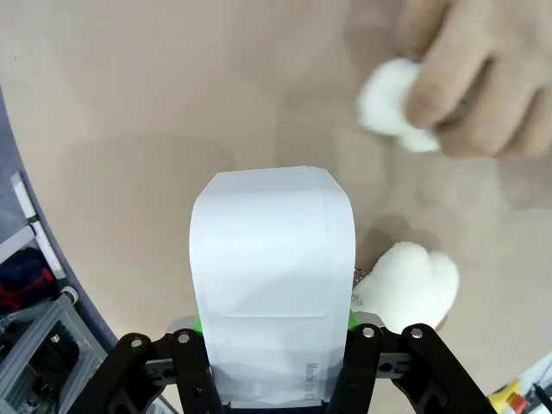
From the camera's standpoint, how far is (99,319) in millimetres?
1251

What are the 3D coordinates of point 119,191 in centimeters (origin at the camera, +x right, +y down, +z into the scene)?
(-9.9, -1.2, 18.1)

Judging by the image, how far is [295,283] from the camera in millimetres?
97

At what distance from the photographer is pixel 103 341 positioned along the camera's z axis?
1283 mm

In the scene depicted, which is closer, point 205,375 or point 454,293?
point 205,375

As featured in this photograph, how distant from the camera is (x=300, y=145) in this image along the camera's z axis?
179mm

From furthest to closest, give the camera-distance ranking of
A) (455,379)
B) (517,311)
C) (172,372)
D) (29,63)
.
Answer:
(517,311) → (29,63) → (172,372) → (455,379)

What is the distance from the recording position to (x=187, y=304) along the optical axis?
0.211m

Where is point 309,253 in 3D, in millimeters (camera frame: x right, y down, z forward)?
(10, 13, 95)

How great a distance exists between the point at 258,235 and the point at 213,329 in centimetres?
3.9

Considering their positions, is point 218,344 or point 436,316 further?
point 436,316

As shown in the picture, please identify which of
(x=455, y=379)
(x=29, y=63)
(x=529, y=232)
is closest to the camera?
(x=455, y=379)

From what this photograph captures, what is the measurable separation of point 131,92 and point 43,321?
4.039 feet

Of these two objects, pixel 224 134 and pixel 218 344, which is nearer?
pixel 218 344

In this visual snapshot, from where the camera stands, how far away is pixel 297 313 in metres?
0.100

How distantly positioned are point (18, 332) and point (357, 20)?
5.426 ft

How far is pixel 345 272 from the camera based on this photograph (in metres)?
0.097

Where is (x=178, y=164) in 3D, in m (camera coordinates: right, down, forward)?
(-0.058, -0.028, 0.178)

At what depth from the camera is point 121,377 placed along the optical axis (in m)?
0.088

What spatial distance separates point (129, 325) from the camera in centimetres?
21.6

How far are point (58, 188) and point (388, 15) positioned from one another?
0.788 feet

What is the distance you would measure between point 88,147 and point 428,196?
0.737 feet

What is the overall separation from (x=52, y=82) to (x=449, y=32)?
0.726 feet
